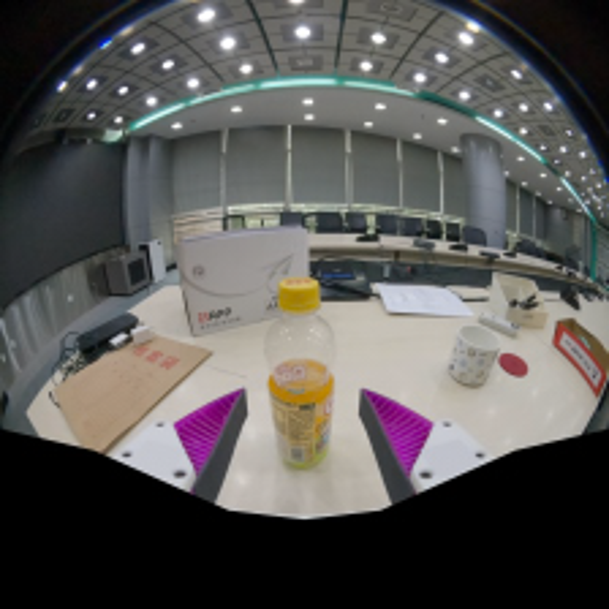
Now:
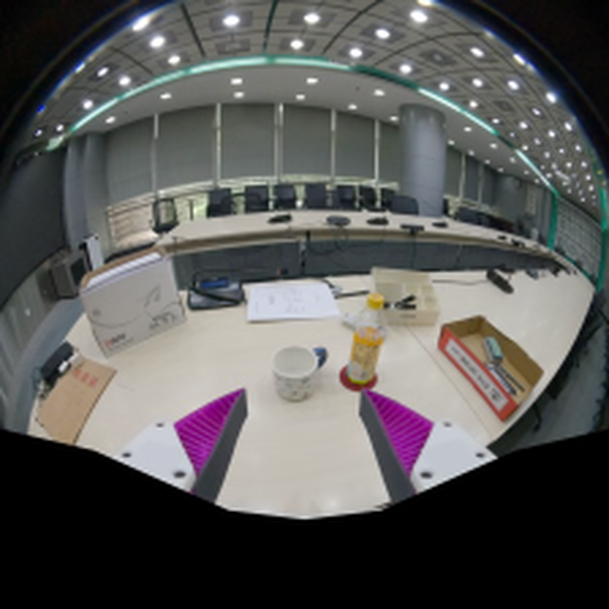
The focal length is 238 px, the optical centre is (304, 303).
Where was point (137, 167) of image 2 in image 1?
[205, 180]
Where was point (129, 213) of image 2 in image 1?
[195, 225]
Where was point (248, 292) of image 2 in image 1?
[376, 288]
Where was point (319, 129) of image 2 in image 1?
[386, 158]
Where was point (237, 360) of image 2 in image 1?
[394, 348]
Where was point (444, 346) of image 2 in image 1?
[558, 340]
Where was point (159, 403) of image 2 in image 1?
hidden
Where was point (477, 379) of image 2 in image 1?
[582, 363]
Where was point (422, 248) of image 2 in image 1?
hidden
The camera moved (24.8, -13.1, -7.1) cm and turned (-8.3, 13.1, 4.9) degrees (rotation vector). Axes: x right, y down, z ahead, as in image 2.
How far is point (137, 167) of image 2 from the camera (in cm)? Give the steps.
Match in image 1: (205, 180)
Lens distortion: too large to triangulate
Depth by eye ≈ 334.3 cm
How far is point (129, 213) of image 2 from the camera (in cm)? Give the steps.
Match in image 1: (195, 225)
Lens distortion: too large to triangulate
Depth by eye ≈ 378.5 cm
